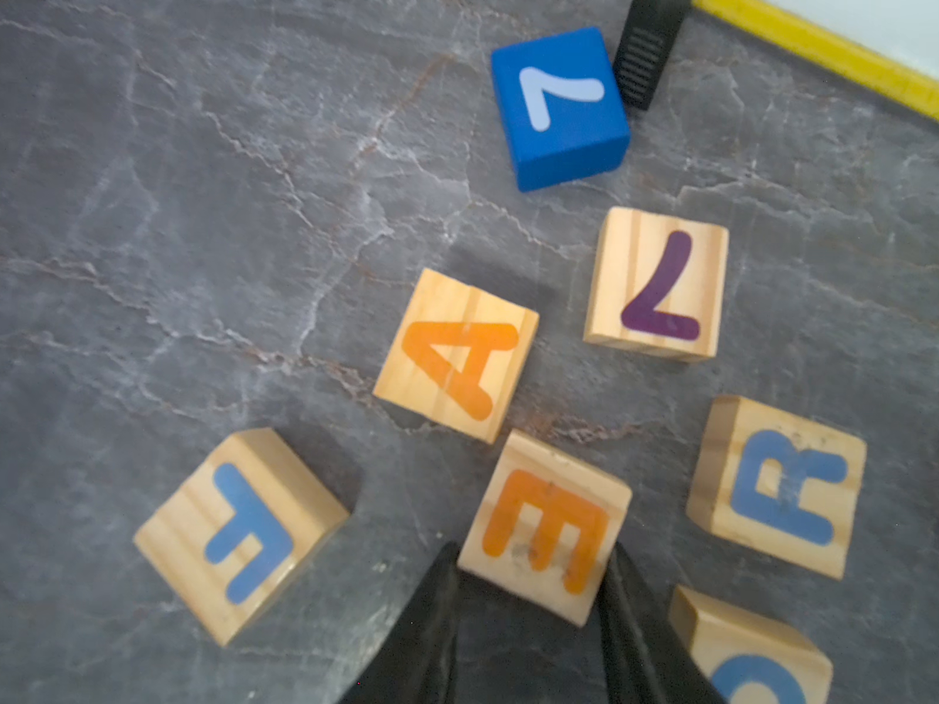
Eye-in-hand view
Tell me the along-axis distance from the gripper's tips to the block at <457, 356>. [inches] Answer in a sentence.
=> I'd say 0.6 inches.
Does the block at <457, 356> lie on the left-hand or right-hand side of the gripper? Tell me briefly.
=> left
